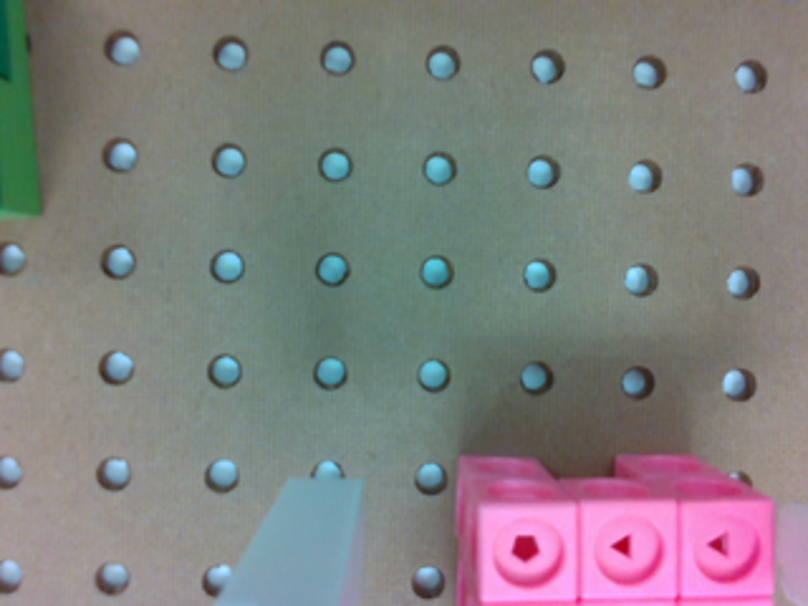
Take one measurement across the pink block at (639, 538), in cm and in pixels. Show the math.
True size ≈ 2.0 cm
Opposite edges: (578, 540), (677, 537)
Size in pixels = √((677 - 578)² + (540 - 537)²) = 99 px
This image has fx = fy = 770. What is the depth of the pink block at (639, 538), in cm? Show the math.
Depth = focal length × true size / size in pixels = 770 × 2.0 / 99 = 15.6 cm
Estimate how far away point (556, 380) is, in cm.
19.2
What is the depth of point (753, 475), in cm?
19.5
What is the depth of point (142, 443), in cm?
18.7
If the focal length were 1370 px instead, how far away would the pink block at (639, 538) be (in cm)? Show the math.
Depth = focal length × true size / size in pixels = 1370 × 2.0 / 99 = 27.7 cm
